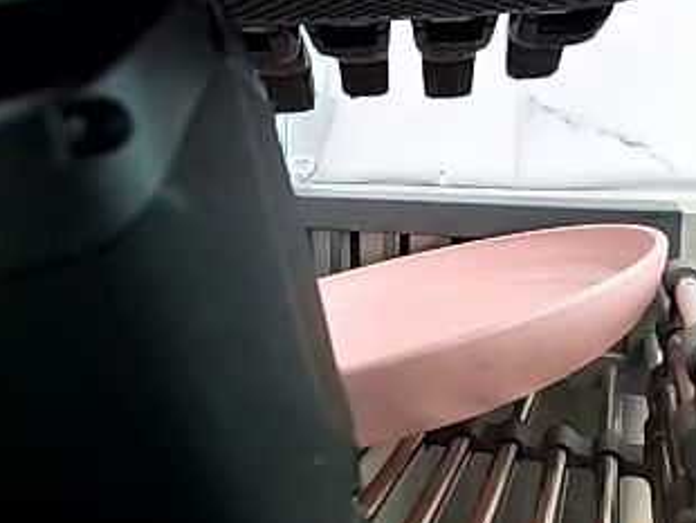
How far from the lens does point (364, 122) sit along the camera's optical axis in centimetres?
50.3

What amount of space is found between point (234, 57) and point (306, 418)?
0.035 metres

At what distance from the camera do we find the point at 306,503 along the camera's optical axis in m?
0.065

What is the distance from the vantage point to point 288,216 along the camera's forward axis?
0.068 m

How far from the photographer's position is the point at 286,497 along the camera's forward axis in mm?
63

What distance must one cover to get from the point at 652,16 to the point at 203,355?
0.453 metres

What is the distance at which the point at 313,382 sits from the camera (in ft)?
0.223

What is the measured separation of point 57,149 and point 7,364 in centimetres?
1.6

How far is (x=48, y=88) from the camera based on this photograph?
0.155 ft

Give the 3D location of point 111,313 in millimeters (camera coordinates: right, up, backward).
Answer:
(-17, -4, -51)

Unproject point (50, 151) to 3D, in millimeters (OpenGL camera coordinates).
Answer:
(-20, 7, -47)

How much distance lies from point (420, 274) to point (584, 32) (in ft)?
0.605

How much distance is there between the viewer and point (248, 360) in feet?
0.193

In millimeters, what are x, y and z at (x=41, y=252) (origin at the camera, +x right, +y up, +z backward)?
(-21, 1, -48)

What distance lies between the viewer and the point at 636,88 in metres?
0.428

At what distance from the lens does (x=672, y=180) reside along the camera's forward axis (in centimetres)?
42.6
